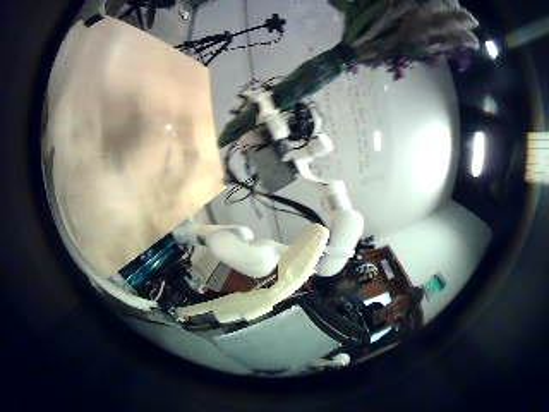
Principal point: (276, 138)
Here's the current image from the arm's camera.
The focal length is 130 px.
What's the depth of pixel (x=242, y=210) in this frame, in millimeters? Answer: ~1278 mm
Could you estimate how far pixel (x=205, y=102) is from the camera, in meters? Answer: ~0.716 m
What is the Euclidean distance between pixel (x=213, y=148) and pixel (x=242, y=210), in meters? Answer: ~0.884 m
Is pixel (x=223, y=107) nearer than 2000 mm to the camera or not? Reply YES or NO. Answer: YES
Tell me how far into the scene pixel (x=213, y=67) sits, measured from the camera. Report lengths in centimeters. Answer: ~115.7 cm
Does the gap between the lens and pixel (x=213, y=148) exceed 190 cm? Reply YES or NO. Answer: NO
